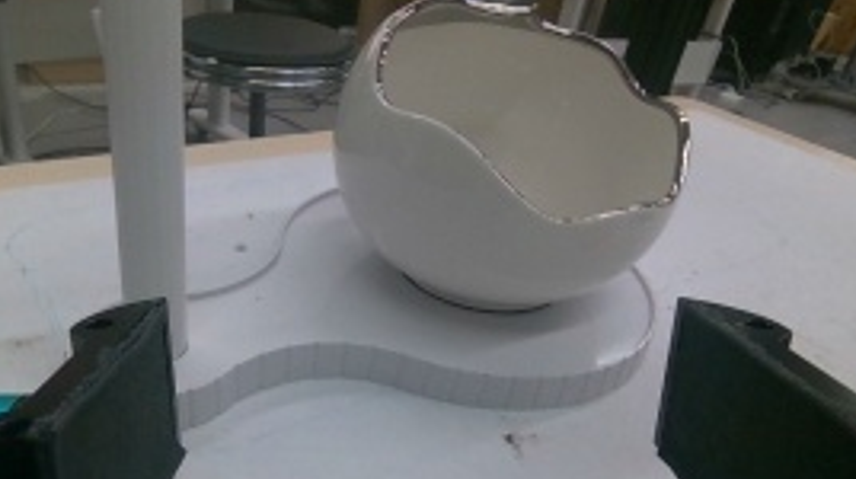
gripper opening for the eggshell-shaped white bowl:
12 centimetres
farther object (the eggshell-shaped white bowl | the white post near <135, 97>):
the eggshell-shaped white bowl
